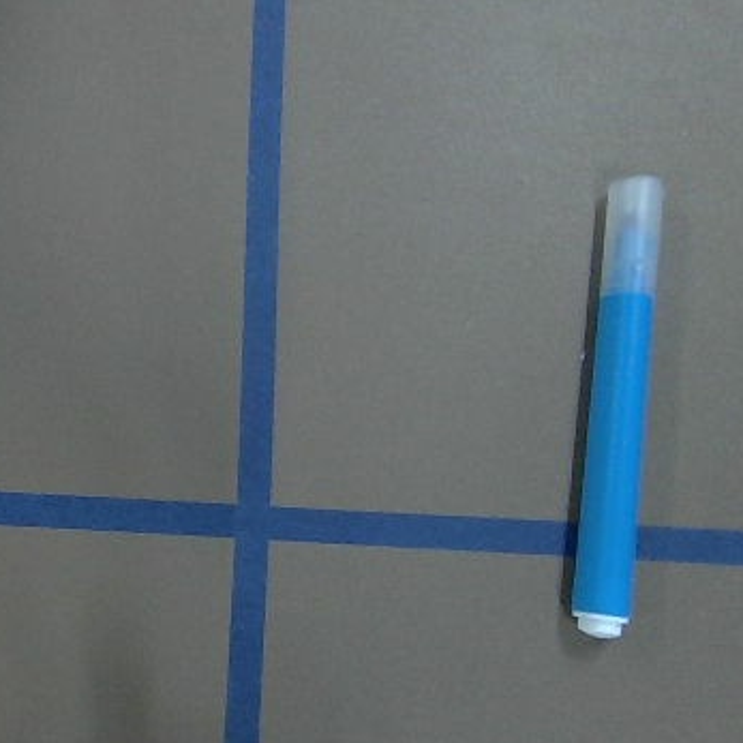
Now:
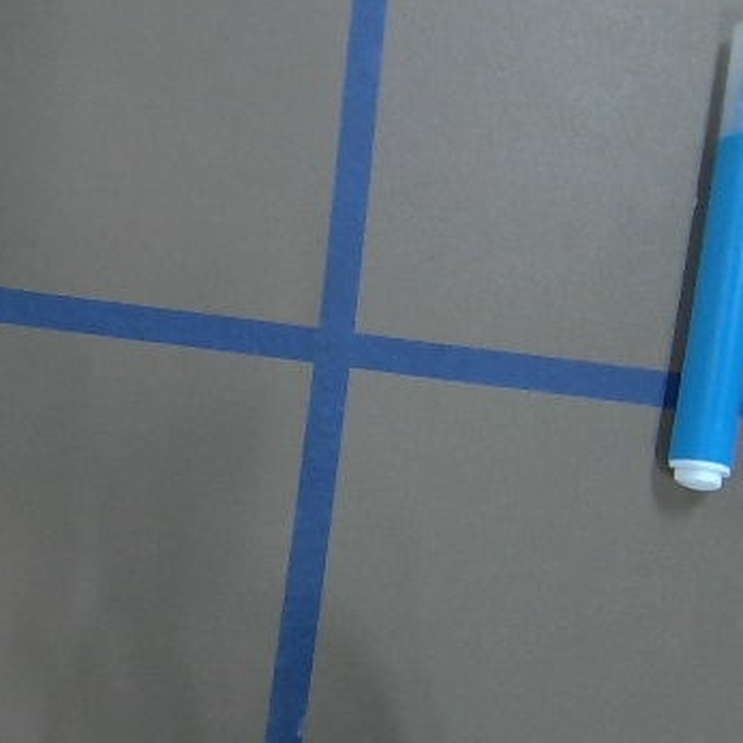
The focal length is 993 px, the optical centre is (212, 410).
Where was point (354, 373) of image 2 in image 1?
[273, 545]
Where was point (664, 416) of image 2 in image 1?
[566, 566]
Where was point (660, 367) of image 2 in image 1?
[559, 518]
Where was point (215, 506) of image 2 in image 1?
[152, 682]
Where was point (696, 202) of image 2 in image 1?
[584, 356]
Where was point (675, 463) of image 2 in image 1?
[578, 614]
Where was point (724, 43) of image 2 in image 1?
[601, 200]
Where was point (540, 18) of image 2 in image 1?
[426, 188]
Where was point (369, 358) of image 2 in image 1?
[286, 530]
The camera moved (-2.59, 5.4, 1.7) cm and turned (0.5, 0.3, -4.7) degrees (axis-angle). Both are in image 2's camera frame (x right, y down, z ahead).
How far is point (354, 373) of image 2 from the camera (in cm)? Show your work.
Match in image 1: (273, 545)
Lens distortion: small
Without the rotation = (273, 545) rotated by (-0.5, -0.3, 4.7) degrees = (256, 558)
Shift in y = 558 - 373 = 185 px
Pixels from centre = 558 - 410 = 148 px
Depth = (focal length · move down - pixels from centre · move ahead) / shift = (993 · 5.4 - 148 · 1.7) / 185 = (5362.2 - 251.6) / 185 = 5110.6 / 185 = 27.6 cm
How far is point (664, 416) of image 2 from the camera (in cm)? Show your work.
Match in image 1: (566, 566)
Lens distortion: small
Without the rotation = (566, 566) rotated by (-0.5, -0.3, 4.7) degrees = (546, 603)
Shift in y = 603 - 416 = 187 px
Pixels from centre = 603 - 410 = 193 px
Depth = (focal length · move down - pixels from centre · move ahead) / shift = (993 · 5.4 - 193 · 1.7) / 187 = (5362.2 - 328.1) / 187 = 5034.1 / 187 = 26.9 cm
